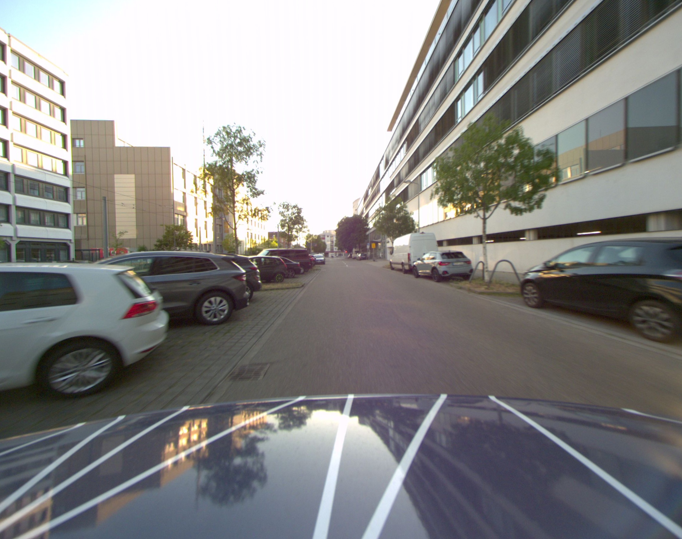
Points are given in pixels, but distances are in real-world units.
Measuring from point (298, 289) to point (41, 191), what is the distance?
1471 inches

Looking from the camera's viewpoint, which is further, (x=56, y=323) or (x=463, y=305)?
(x=463, y=305)

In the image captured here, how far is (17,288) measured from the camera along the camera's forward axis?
119 inches

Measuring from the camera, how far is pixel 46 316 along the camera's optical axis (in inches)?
119

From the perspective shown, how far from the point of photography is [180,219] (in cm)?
5582

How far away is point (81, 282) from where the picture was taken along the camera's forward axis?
3364mm

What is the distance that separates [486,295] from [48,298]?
9585 millimetres

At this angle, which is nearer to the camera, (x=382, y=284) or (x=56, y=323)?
(x=56, y=323)

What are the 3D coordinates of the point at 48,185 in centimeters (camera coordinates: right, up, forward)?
(-3298, 947, 3199)

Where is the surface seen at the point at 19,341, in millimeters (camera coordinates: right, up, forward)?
(-3144, -699, 2857)

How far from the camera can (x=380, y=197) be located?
5650 centimetres

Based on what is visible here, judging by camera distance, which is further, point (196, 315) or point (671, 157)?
point (671, 157)

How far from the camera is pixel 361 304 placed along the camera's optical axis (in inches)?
347

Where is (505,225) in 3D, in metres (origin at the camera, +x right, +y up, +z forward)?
(9.38, 2.47, 15.08)

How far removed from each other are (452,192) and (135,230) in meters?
58.4

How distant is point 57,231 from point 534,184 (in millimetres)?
45748

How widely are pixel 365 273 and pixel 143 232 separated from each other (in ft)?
158

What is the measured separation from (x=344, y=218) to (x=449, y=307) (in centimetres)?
5442

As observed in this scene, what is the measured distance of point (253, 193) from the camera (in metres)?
11.7

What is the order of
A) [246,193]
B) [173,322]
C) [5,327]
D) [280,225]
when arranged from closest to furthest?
[5,327] → [173,322] → [246,193] → [280,225]

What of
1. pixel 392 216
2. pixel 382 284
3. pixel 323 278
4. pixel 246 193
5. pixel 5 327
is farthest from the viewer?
pixel 392 216

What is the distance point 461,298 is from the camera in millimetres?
9088

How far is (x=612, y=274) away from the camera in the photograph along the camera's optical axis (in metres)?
4.62
